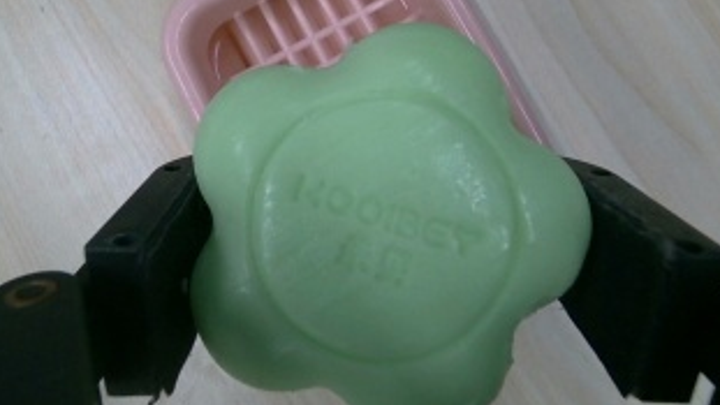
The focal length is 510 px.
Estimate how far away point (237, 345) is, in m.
0.074
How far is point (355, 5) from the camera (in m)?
0.157
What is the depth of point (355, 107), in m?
0.072
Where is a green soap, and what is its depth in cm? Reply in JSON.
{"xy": [401, 221], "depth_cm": 7.0}
